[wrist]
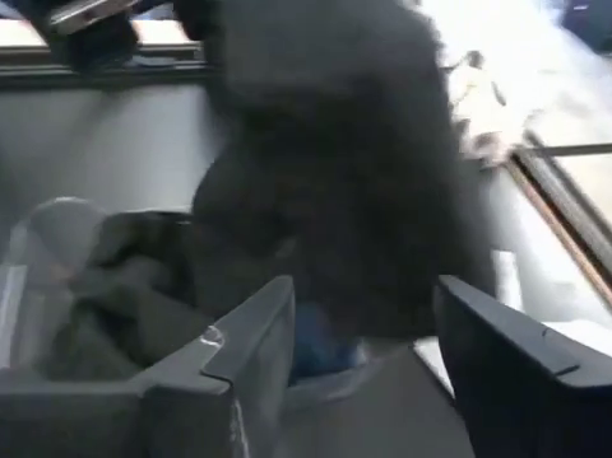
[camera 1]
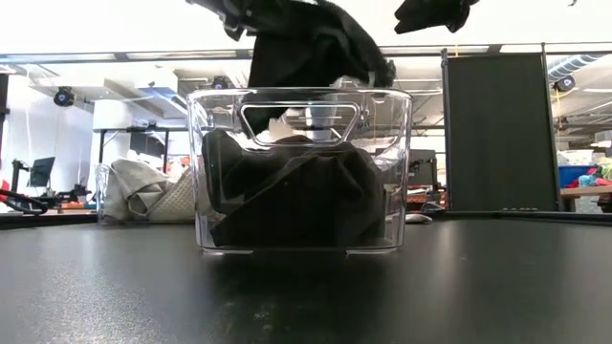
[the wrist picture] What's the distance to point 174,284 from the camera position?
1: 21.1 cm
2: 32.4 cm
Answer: 2: 32.4 cm
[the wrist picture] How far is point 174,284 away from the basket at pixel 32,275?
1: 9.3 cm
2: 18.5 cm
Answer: 1: 9.3 cm
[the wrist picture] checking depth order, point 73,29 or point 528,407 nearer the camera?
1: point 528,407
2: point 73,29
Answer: 1: point 528,407
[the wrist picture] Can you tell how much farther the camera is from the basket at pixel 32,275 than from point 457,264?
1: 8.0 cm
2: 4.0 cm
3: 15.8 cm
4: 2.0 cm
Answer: 3: 15.8 cm
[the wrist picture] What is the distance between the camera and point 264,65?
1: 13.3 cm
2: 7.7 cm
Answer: 1: 13.3 cm
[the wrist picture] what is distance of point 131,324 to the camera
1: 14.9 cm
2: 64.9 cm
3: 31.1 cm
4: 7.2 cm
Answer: 3: 31.1 cm
